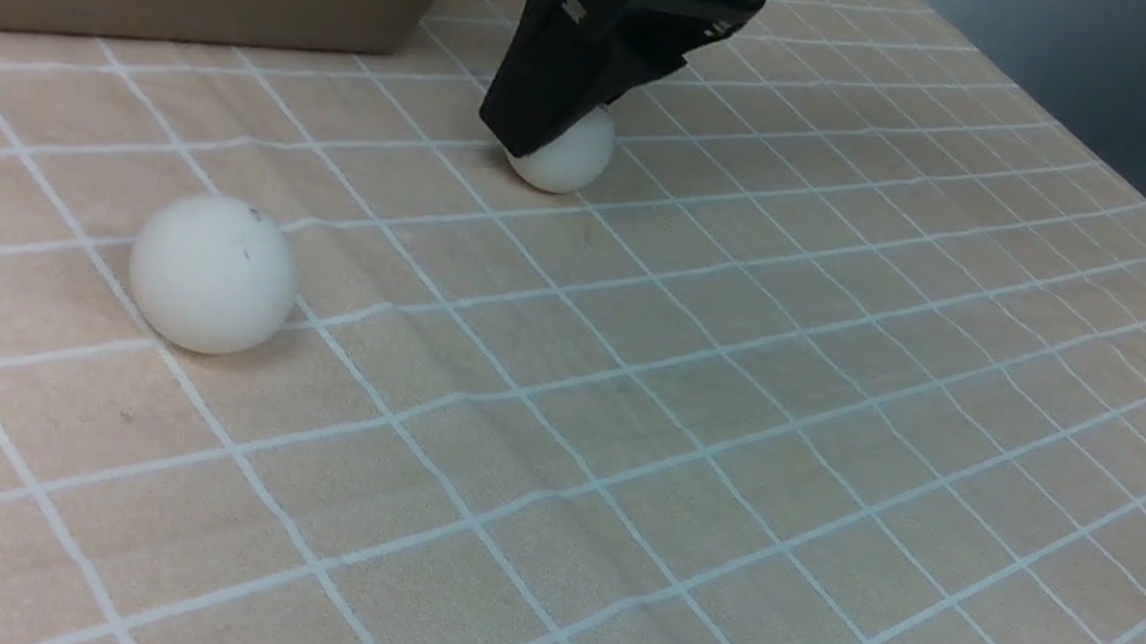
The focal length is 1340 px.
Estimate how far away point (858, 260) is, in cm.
56.4
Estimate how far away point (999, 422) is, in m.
0.52
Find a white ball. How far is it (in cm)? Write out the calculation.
Location: (210, 267)
Edge pixels: (131, 275), (294, 275)
Apparent span = 294 - 131 = 163 px
Physical span ≈ 3.8 cm
Distance from the camera = focal length × physical span / apparent span = 1340 × 3.8 / 163 = 31.2 cm
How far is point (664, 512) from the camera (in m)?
0.38
